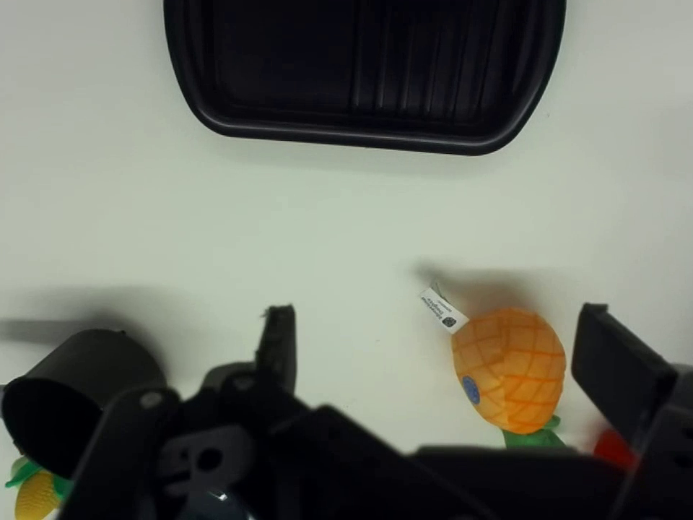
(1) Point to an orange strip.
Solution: I can't spot any orange strip.
